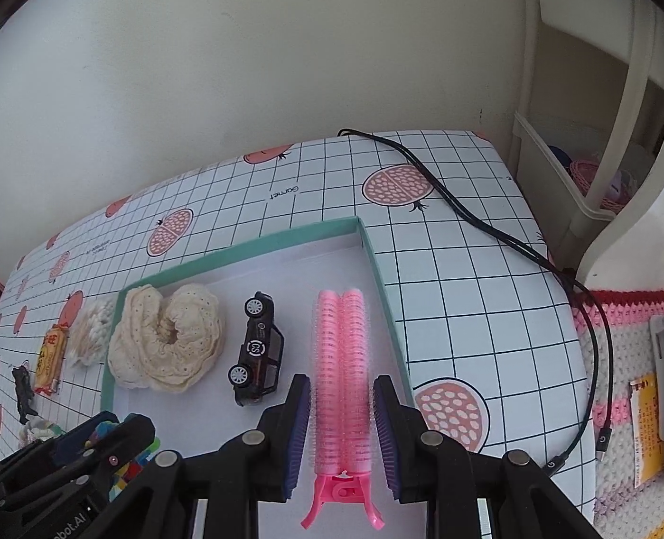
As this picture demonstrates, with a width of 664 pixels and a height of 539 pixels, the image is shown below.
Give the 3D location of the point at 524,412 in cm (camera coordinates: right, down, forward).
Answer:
(11.8, 8.3, 13.4)

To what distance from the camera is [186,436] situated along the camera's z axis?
16.2cm

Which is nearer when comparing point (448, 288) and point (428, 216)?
point (448, 288)

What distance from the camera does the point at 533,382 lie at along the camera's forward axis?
0.143 metres

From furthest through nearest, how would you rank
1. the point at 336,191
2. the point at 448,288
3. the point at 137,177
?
1. the point at 137,177
2. the point at 336,191
3. the point at 448,288

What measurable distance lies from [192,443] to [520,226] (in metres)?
0.307

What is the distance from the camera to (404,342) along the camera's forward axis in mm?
178

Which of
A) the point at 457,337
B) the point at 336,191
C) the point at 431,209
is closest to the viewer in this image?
the point at 457,337

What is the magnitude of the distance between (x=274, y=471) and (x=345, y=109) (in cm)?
42.2

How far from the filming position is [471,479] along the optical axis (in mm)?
51

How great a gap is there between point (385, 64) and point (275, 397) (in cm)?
39.8

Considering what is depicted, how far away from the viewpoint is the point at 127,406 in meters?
0.181

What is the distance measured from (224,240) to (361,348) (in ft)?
0.645

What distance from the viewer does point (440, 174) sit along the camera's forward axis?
26.4 cm

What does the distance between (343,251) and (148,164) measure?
43.8 cm

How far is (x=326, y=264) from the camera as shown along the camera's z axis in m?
0.221

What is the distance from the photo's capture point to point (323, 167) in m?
0.302

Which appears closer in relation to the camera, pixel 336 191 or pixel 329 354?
pixel 329 354

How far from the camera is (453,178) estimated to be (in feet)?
0.845

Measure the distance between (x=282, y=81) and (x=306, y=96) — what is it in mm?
42

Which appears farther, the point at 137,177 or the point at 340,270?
the point at 137,177

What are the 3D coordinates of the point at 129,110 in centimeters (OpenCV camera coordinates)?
(-32.6, -27.3, 33.9)

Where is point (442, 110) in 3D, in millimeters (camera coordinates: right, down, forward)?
(154, -234, 356)
